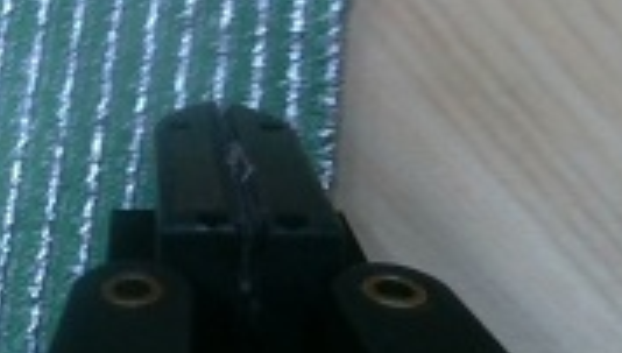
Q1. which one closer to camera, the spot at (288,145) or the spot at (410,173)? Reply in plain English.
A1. Of the spot at (288,145) and the spot at (410,173), the lower depth value goes to the spot at (288,145).

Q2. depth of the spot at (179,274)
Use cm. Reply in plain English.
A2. Measured from the camera, the spot at (179,274) is 7.5 cm away.

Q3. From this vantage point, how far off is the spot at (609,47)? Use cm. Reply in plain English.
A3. From where the picture was taken, the spot at (609,47) is about 16.3 cm away.

